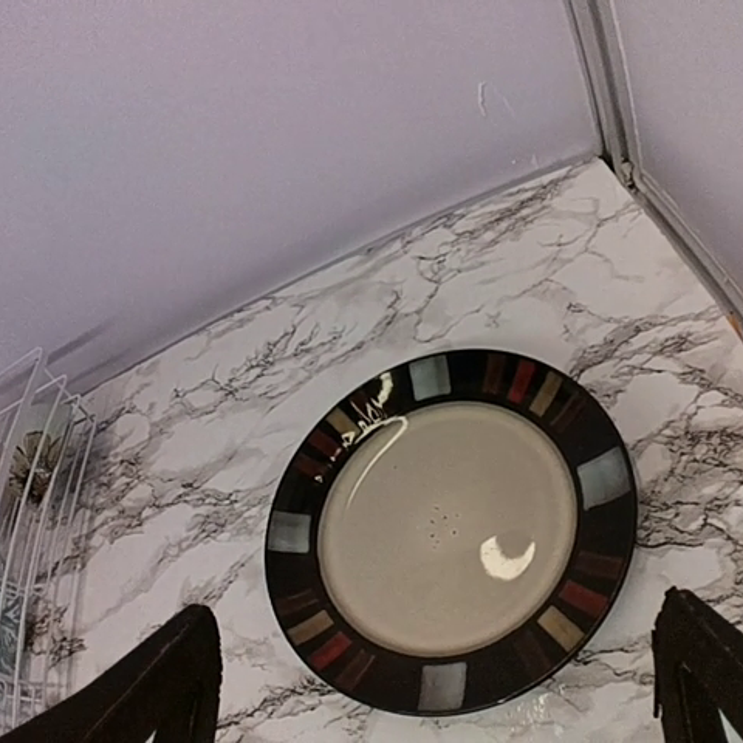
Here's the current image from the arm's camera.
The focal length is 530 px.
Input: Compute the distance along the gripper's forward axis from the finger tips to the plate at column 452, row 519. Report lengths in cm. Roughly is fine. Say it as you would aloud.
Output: seventeen centimetres
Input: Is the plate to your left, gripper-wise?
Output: no
